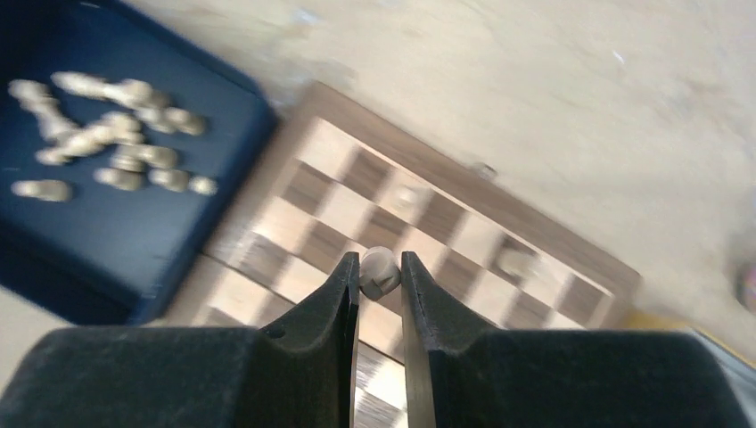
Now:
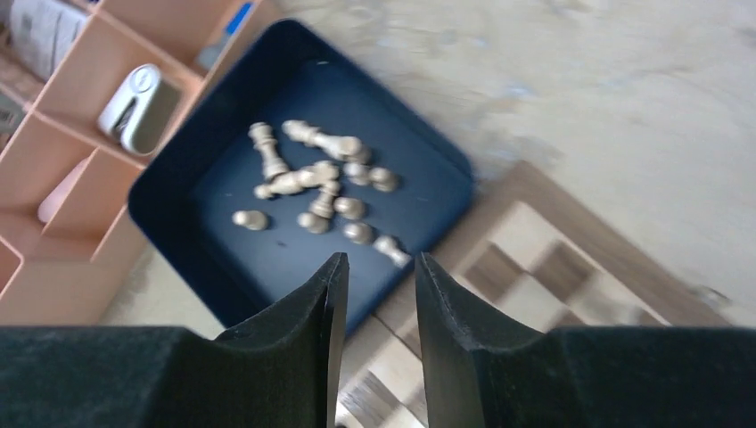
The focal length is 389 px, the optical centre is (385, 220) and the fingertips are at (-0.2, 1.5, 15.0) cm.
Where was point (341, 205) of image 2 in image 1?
[144, 154]
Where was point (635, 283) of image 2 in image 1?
[425, 171]
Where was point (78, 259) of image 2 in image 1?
out of view
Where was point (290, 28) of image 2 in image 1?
out of view
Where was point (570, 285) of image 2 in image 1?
[372, 184]
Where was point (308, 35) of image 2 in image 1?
out of view
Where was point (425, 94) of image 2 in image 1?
[215, 29]
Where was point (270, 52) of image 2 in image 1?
out of view
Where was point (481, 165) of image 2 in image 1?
[283, 92]
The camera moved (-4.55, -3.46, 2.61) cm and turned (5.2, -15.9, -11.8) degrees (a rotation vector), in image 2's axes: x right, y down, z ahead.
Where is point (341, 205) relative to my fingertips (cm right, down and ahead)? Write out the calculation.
Match in image 1: (144, 154)
Lens distortion: small
Corrected for the turn = (144, 154) rotated by (-5.2, 15.9, 11.8) degrees = (288, 164)
Disparity in x = 288 - 341 = -53 px
Pixels from centre = 288 - 385 = -97 px
Depth = (focal length * move right - pixels from centre * move ahead) / disparity = (389 * (-4.55) - (-97) * 2.61) / (-53) = (-1769.95 - (-253.17)) / (-53) = -1516.78 / (-53) = 28.6 cm
Right of the camera = (x - centre x) * depth / focal length = (341 - 385) * 28.6 / 389 = -3.2 cm
Down from the camera = (y - centre y) * depth / focal length = (205 - 220) * 28.6 / 389 = -1.1 cm
From the fingertips = (right, down, depth) - fingertips = (-3.2, -1.1, 28.6) - (-0.2, 1.5, 15.0) = (-3.0, -2.6, 13.6) cm
Between the fingers? no
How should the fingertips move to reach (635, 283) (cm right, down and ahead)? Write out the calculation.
Match in image 1: (425, 171)
Lens distortion: small
Corrected for the turn = (425, 171) rotated by (-5.2, 15.9, 11.8) degrees = (545, 226)
Disparity in x = 545 - 635 = -90 px
Pixels from centre = 545 - 385 = 160 px
Depth = (focal length * move right - pixels from centre * move ahead) / disparity = (389 * (-4.55) - 160 * 2.61) / (-90) = (-1769.95 - 417.6) / (-90) = -2187.55 / (-90) = 24.3 cm
Right of the camera ~ 15.8 cm
Down from the camera ~ 4.0 cm
From the fingertips = (right, down, depth) - fingertips = (15.8, 4.0, 24.3) - (-0.2, 1.5, 15.0) = (16.0, 2.5, 9.3) cm
Between the fingers? no
